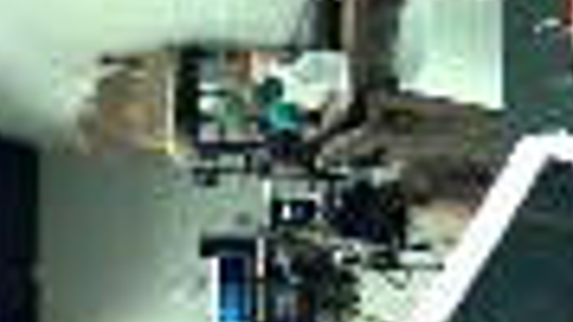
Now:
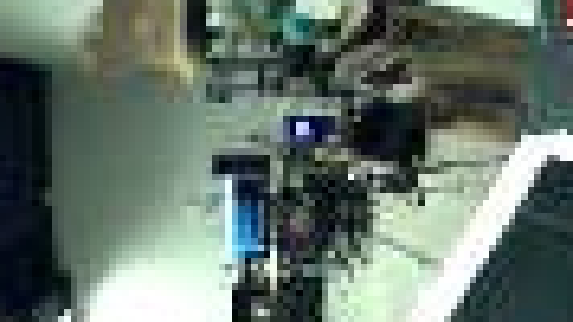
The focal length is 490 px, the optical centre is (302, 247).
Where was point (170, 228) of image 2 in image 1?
[155, 317]
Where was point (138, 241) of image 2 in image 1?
out of view
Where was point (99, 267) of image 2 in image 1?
out of view
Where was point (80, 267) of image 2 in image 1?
out of view
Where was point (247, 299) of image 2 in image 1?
out of view
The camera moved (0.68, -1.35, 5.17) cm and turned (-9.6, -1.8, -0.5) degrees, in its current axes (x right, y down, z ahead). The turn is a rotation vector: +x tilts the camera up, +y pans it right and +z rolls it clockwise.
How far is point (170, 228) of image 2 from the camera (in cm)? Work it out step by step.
In image 1: (155, 317)
Lens distortion: small
Without the rotation = (155, 317) rotated by (9.6, 1.8, 0.5) degrees = (173, 233)
Disparity in y = 233 − 228 = 5 px, too small to triangulate
Depth by eye ≈ 635.0 cm
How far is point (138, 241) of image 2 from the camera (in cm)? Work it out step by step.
In image 1: out of view, so can't triangulate
Depth by eye ≈ 639.5 cm
